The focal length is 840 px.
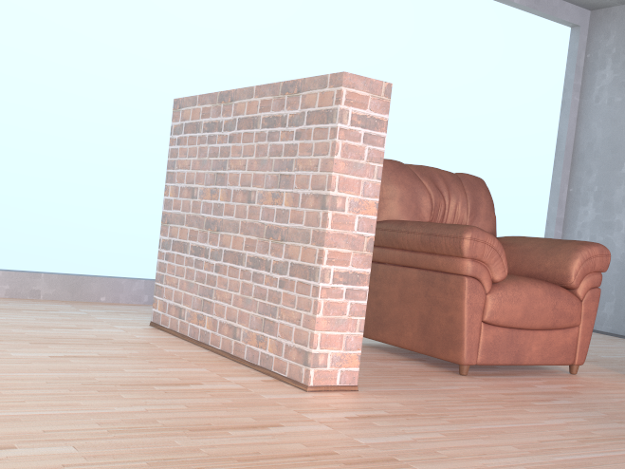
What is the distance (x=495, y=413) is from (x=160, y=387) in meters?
1.09

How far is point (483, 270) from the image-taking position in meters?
3.43

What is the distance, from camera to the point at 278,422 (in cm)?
229

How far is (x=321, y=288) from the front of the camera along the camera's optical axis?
277 centimetres

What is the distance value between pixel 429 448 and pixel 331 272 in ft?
2.59

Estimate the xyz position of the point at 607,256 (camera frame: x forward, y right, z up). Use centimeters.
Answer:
(385, 137, -10)

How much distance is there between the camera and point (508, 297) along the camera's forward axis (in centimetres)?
351

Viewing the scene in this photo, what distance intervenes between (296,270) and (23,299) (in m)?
2.11

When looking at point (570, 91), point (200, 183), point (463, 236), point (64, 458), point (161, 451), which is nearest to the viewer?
point (64, 458)

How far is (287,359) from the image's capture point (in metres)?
2.90

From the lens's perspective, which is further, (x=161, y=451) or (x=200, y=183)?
(x=200, y=183)

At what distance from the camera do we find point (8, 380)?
248 cm

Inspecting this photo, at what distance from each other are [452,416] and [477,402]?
0.31 m

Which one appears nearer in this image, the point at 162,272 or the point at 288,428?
the point at 288,428

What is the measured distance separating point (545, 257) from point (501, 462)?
195 cm

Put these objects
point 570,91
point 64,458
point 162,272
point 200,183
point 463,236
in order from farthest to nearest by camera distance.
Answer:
point 570,91 > point 162,272 > point 200,183 > point 463,236 > point 64,458

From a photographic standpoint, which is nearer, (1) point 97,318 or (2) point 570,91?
(1) point 97,318

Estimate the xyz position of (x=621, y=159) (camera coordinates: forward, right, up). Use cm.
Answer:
(618, 230, 55)

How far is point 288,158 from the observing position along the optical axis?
3.02 meters

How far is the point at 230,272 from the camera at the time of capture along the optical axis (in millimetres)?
3319

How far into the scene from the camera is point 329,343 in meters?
2.80

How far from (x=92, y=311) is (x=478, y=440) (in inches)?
97.4

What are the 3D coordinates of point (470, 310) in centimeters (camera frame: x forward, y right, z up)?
(341, 65, -31)
